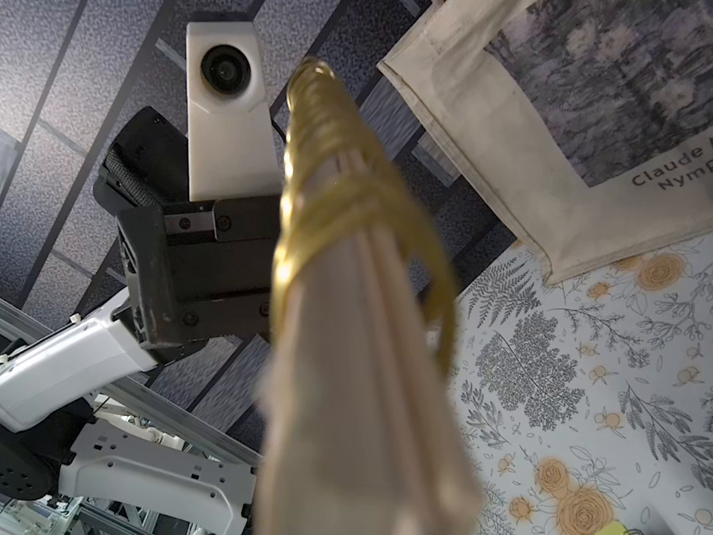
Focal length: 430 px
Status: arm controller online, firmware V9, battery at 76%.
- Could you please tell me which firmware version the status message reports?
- The status message reports firmware V9.
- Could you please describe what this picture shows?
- A blurry pale object with a gold spiral along it is held close to the camera, with white and black robot arm parts on the left, and a printed canvas bag and a floral-patterned surface on the right.
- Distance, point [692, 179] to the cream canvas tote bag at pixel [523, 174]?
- Approx. 13.5 centimetres.
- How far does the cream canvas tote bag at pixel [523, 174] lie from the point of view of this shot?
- Approx. 47.0 centimetres.
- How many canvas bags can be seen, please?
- Just one
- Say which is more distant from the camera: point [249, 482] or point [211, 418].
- Point [211, 418].
